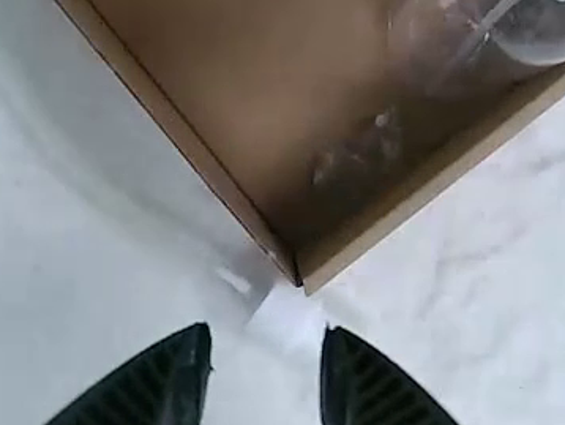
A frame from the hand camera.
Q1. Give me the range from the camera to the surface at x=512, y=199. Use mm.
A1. 246 mm

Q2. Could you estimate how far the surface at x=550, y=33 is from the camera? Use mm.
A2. 158 mm

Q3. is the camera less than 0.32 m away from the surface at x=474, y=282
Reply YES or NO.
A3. YES

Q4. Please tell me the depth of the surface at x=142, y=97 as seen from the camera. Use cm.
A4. 21.4 cm

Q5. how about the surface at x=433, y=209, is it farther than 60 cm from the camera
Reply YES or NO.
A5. NO

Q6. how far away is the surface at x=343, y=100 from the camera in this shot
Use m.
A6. 0.245 m

